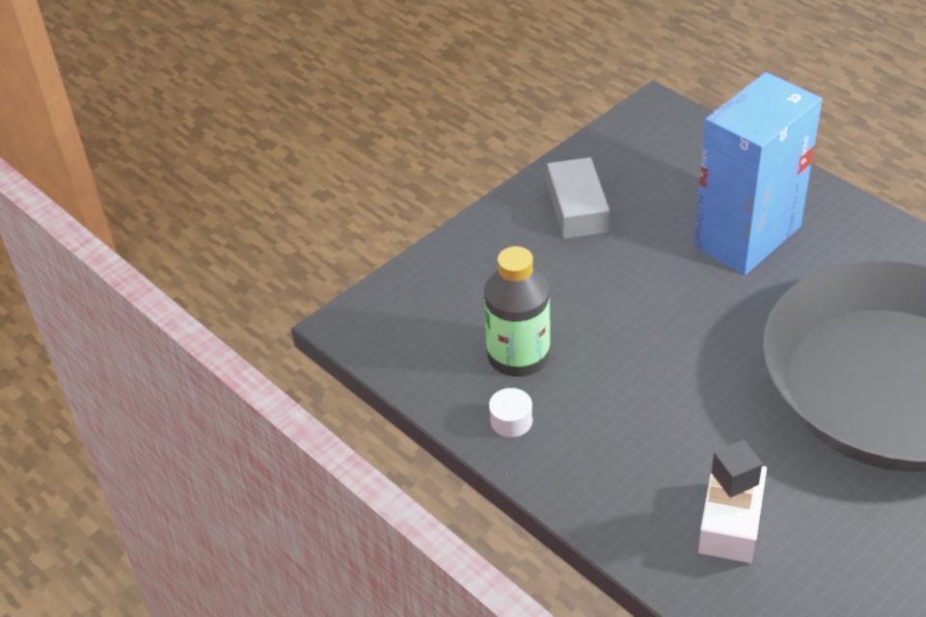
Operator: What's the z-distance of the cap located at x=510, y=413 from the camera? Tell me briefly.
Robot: 4.0ft from the camera.
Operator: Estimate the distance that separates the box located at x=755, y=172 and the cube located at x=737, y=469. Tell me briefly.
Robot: About 1.0ft, straight-line.
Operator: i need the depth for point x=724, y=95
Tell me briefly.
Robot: 10.1ft from the camera.
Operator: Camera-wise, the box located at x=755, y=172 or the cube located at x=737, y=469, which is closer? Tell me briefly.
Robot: Going with the cube.
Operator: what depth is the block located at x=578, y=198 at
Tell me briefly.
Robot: Somewhere near 4.6ft.
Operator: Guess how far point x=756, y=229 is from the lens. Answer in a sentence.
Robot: I'd say 4.3ft.
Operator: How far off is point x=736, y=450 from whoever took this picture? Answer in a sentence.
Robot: Its depth is about 3.6ft.
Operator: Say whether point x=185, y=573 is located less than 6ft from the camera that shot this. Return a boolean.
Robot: True
